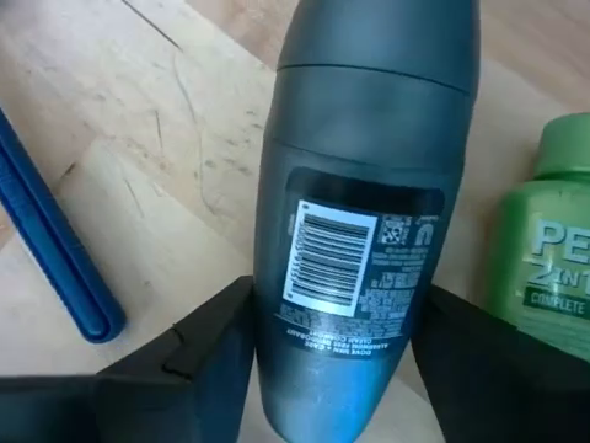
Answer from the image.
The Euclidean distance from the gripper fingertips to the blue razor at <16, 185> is 8.7 cm.
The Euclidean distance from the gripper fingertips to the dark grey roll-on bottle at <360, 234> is 4.0 cm.
